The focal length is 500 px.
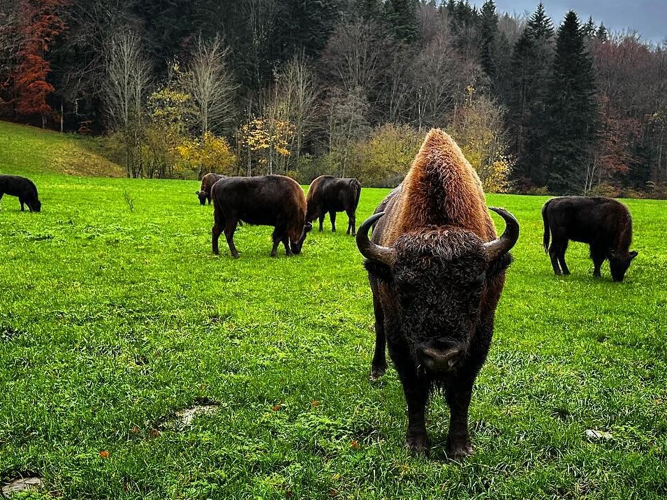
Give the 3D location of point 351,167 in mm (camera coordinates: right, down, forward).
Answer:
(1569, -7639, 46391)

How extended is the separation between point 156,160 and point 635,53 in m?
76.8

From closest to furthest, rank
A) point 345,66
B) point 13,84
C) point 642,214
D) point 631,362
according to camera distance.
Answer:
point 631,362
point 642,214
point 13,84
point 345,66

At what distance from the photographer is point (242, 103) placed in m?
51.4

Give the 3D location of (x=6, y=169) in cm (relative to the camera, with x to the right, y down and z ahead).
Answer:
(-2204, -544, 3213)

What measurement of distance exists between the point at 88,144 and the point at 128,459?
49886 mm

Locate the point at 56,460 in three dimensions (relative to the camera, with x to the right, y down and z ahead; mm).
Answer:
(-2081, 1579, 3595)

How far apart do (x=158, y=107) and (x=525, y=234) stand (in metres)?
31.4

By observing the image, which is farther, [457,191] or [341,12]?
[341,12]

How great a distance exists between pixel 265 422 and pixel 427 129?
172ft

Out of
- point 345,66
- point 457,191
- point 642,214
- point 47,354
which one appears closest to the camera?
point 457,191

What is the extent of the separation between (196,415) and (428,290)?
2.46 m

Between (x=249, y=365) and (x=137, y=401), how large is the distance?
56.5 inches

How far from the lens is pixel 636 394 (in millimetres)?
5512

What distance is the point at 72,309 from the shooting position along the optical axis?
24.0 ft

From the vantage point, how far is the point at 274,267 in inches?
462

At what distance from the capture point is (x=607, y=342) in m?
7.36

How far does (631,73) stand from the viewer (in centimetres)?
7419

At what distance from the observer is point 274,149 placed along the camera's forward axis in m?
45.6

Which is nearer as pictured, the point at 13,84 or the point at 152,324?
the point at 152,324

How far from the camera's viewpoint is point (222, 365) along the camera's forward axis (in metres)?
5.73

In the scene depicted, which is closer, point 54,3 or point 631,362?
point 631,362

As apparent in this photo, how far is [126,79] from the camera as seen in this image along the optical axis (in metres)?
38.3
